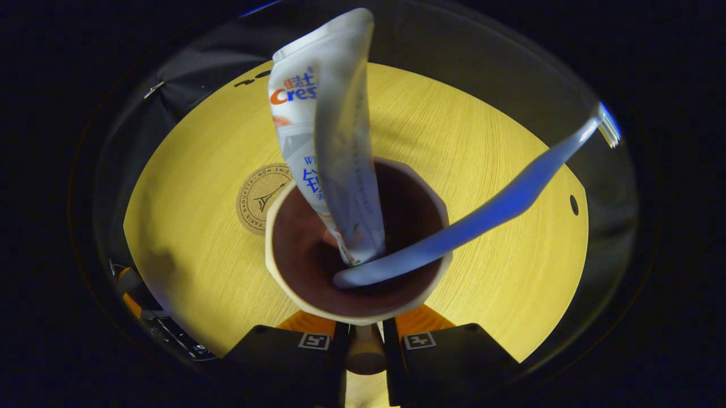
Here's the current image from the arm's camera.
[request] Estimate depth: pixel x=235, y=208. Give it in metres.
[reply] Measured from the camera, pixel x=235, y=208 is 0.178 metres away.
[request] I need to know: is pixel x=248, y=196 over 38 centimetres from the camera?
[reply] No.
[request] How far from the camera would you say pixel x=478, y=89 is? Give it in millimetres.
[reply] Measured from the camera, pixel x=478, y=89 is 233 millimetres away.
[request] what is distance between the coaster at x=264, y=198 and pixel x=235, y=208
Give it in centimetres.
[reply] The distance from the coaster at x=264, y=198 to pixel x=235, y=208 is 4.4 centimetres.
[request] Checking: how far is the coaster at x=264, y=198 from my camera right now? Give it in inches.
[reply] From the viewpoint of this photo, the coaster at x=264, y=198 is 7.2 inches away.
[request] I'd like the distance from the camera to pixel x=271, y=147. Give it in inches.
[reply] In camera coordinates, pixel x=271, y=147 has a depth of 8.1 inches.
